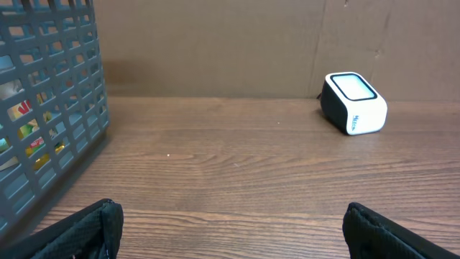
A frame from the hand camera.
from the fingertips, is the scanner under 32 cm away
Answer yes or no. no
